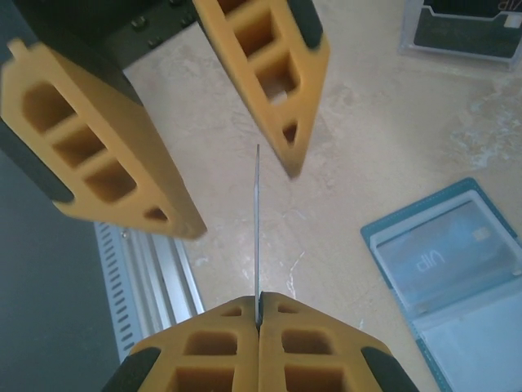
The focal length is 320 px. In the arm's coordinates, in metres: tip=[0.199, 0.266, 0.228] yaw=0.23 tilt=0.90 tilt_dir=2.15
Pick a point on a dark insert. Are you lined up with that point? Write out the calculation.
Dark insert: pixel (462, 33)
Where the gripper would land if it went straight down: (360, 313)
Error right in the picture ~ 0.119 m
Error up in the picture ~ 0.238 m
Picture right, in the arm's axes = (cos(yaw), sin(yaw)) = (cos(0.23), sin(0.23)) = (0.974, 0.228)
Picture up, in the arm's axes = (-sin(yaw), cos(yaw)) = (-0.228, 0.974)
Move = error right * picture right + error up * picture up = 0.119 * (0.974, 0.228) + 0.238 * (-0.228, 0.974) = (0.062, 0.259) m
New position = tip + move = (0.199, 0.266) + (0.062, 0.259) = (0.261, 0.525) m
Distance to move = sqrt(0.062**2 + 0.259**2) = 0.266 m
Lined up (within 0.02 m)? 0.266 >= 0.02, so no
